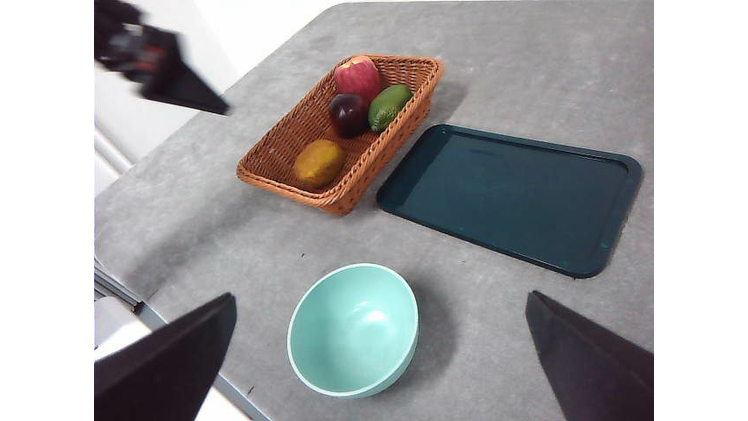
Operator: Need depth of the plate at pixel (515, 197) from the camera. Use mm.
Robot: 444 mm
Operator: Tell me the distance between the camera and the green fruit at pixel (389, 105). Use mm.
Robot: 535 mm
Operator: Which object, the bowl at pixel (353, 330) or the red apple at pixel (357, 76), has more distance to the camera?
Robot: the red apple
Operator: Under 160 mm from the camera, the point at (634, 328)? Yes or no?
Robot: no
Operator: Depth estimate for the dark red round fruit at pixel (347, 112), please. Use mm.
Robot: 552 mm
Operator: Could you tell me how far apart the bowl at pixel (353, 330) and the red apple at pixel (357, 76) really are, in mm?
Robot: 369 mm
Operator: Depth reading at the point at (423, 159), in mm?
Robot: 526 mm
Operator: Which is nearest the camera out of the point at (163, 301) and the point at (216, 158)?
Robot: the point at (163, 301)
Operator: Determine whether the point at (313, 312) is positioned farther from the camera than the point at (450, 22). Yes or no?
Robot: no
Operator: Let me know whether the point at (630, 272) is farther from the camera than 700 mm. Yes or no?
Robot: no
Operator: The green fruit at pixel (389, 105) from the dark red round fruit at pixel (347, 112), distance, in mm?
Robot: 60 mm
